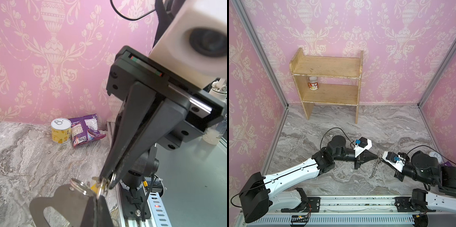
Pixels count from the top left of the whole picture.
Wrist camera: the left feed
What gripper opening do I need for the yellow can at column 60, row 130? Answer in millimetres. 70
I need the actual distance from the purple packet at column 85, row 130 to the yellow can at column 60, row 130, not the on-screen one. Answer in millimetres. 101
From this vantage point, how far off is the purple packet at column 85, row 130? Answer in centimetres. 58.1
